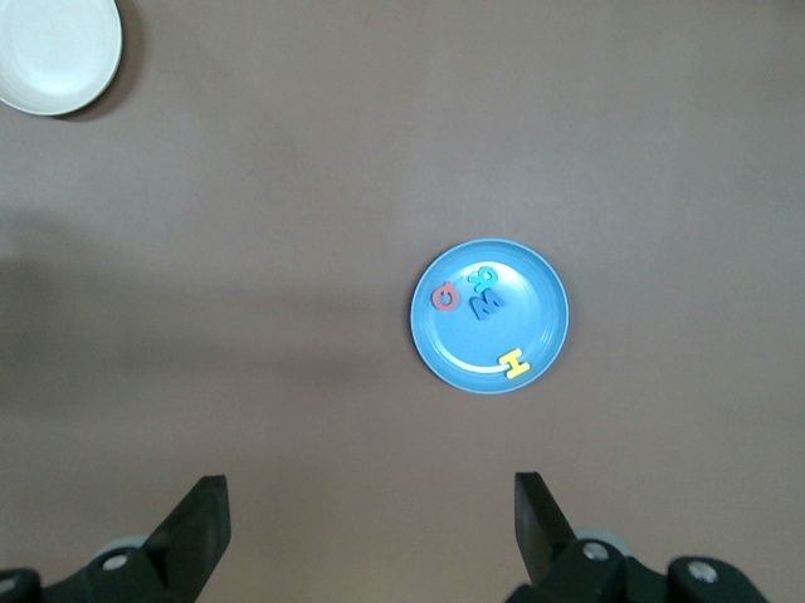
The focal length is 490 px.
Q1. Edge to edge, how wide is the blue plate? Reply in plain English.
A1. About 19.5 centimetres, judging by the image.

